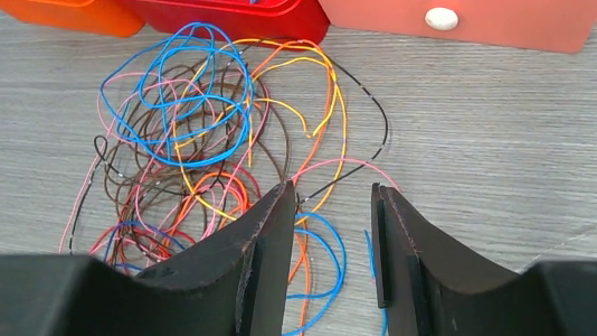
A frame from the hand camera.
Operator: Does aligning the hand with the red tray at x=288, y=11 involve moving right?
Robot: no
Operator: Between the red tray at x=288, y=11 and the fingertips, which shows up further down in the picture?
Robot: the fingertips
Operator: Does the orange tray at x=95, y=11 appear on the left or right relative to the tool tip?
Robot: left
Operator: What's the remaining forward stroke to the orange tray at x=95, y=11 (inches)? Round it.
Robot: around 10 in
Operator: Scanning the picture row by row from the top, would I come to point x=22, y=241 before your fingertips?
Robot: no
